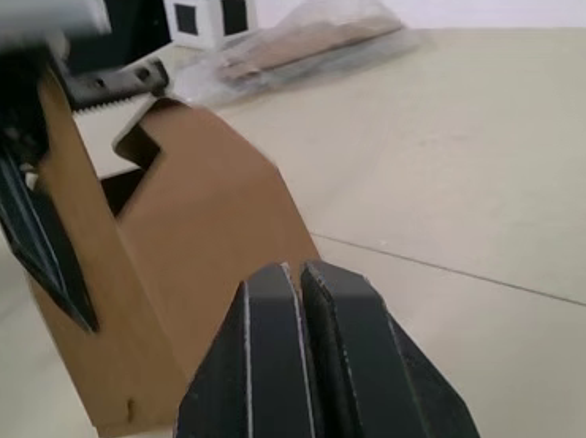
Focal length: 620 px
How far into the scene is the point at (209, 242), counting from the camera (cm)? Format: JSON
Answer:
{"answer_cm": 18.4}
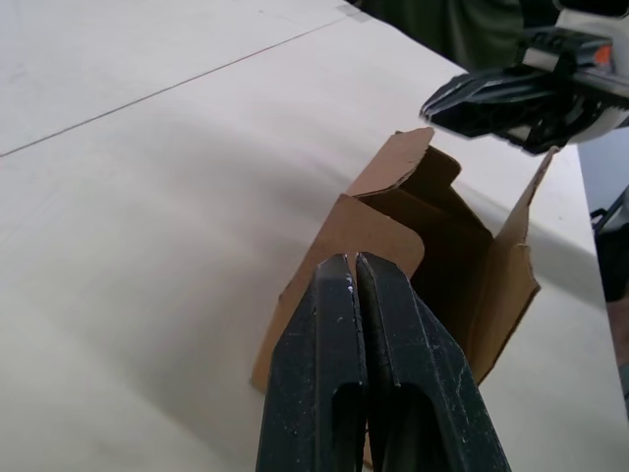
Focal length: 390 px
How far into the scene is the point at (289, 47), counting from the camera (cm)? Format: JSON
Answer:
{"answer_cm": 46.2}
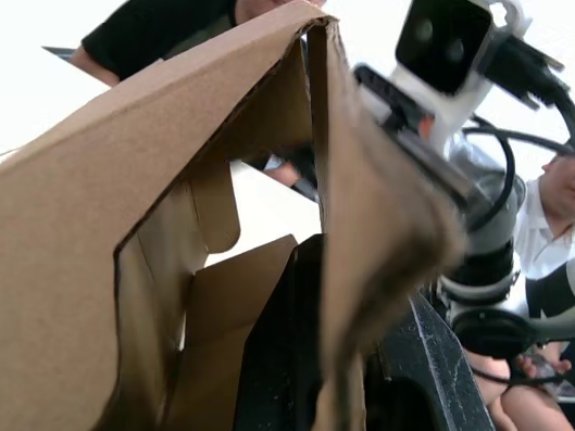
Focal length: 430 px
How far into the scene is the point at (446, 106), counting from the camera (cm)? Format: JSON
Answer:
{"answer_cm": 20.1}
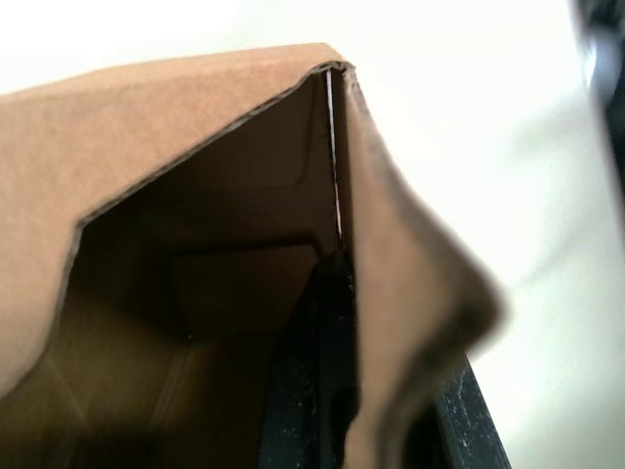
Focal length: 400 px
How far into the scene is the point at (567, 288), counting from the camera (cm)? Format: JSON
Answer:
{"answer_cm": 22.8}
